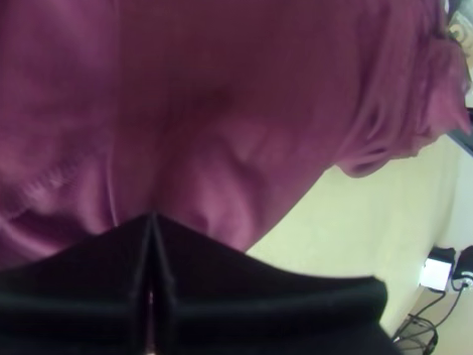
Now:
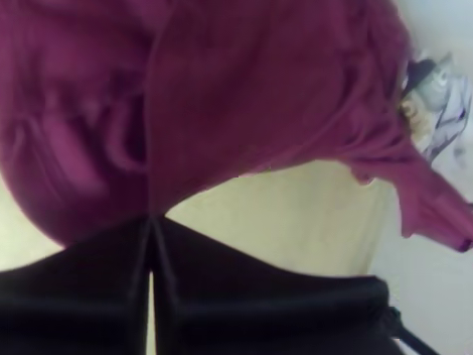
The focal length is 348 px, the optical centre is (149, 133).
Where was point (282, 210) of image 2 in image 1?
[356, 193]
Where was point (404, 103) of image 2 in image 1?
[451, 28]
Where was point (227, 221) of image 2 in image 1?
[298, 231]
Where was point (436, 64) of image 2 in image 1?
out of view
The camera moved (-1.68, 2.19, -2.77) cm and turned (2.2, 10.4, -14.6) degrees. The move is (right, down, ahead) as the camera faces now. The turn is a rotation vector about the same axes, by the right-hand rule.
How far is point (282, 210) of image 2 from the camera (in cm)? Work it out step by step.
Same point in image 1: (356, 193)
Lens distortion: too large to triangulate
Depth ≈ 27.2 cm
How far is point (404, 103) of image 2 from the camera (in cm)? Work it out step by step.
Same point in image 1: (451, 28)
Lens distortion: too large to triangulate
Depth ≈ 56.6 cm
